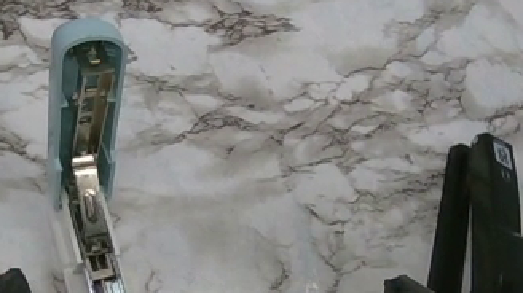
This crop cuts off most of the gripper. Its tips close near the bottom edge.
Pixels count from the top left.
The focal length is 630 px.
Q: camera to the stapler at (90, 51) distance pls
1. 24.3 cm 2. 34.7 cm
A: 1.
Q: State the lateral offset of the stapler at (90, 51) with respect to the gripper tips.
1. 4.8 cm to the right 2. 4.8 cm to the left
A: 2.
